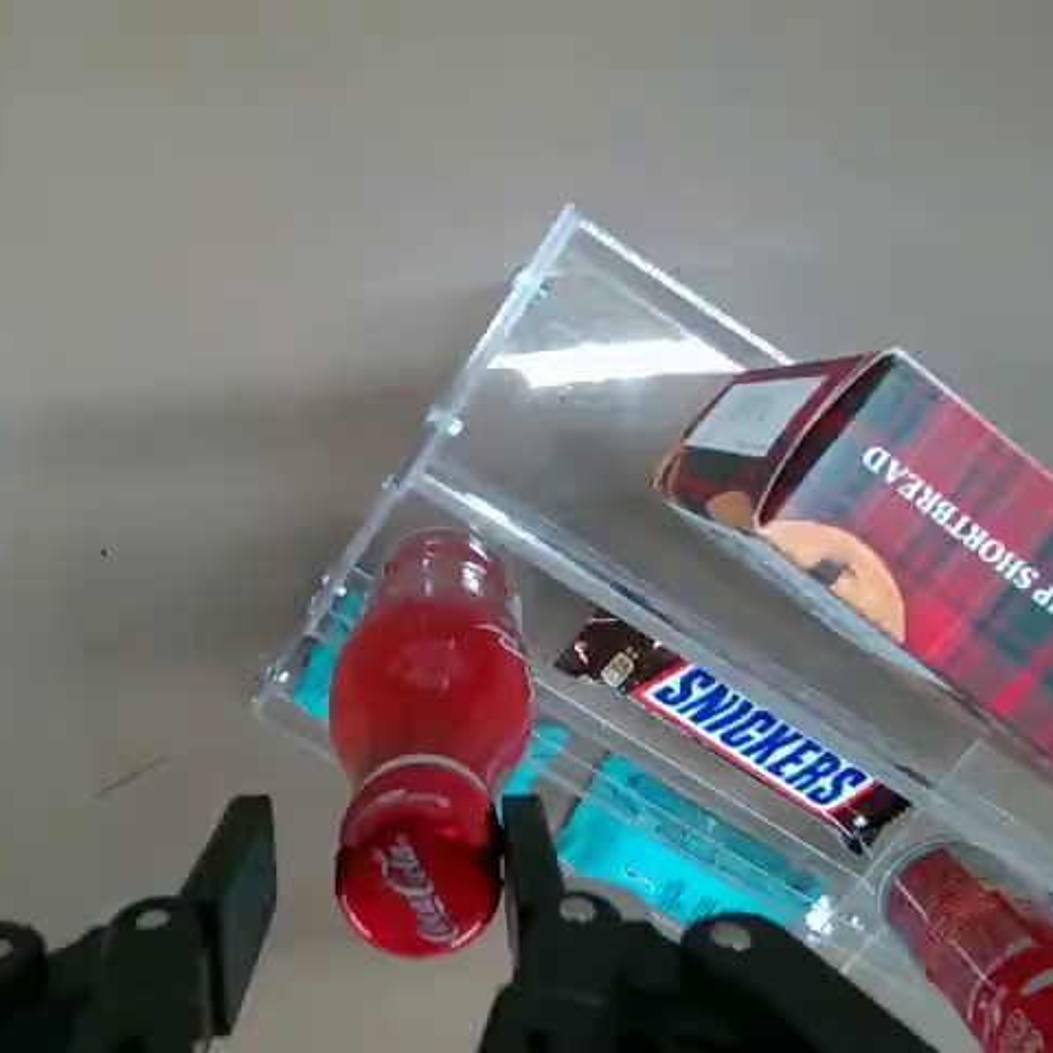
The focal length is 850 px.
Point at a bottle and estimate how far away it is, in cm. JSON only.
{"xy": [431, 681], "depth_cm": 18.3}
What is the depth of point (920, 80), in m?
0.35
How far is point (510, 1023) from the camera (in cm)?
7.9
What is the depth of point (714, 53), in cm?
35.4
